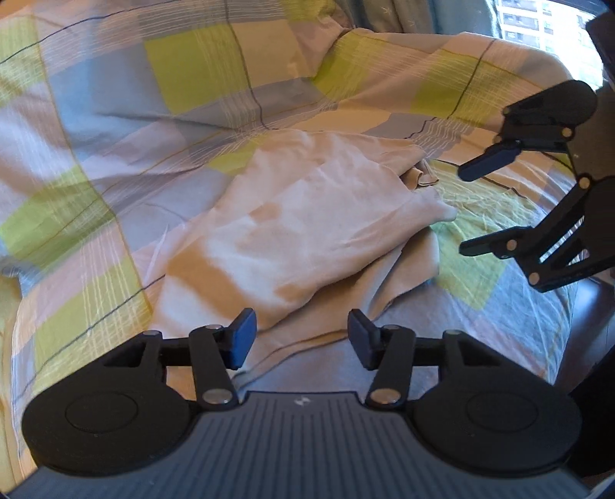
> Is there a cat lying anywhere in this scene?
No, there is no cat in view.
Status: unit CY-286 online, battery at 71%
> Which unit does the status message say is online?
CY-286
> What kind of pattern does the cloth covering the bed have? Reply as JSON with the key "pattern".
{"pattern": "plaid"}
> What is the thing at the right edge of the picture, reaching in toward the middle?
A black robotic gripper
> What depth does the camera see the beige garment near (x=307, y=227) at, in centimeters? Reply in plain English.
Estimated at 23.6 cm.
